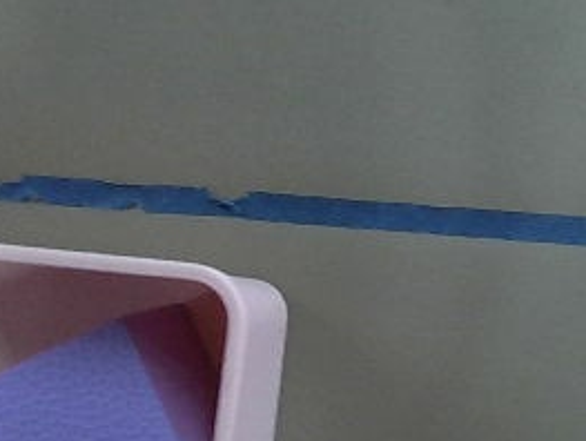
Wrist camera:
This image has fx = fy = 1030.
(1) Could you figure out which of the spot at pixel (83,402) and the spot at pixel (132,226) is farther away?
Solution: the spot at pixel (132,226)
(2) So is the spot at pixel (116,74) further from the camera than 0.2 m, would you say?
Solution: yes
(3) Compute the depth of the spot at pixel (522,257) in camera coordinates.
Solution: about 0.347 m
